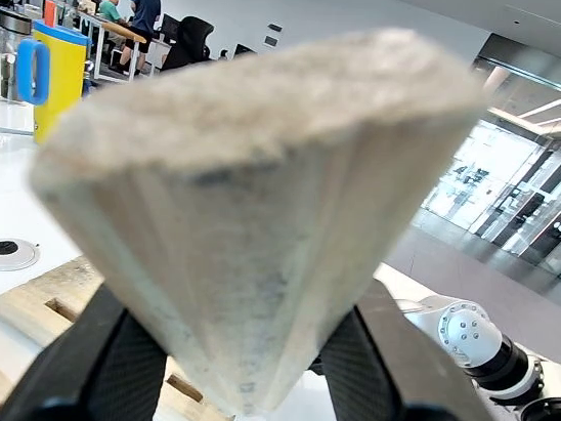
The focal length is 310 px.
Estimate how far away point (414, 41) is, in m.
0.042
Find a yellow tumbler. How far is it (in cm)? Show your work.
Location: (56, 47)
Edges: (16, 78), (82, 87)
Apparent span = √((82 - 16)² + (87 - 78)²) = 67 px
Actual span ≈ 11.1 cm
Depth = focal length × actual span / apparent span = 310 × 11.1 / 67 = 51.4 cm
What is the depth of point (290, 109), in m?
0.040
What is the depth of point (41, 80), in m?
0.533
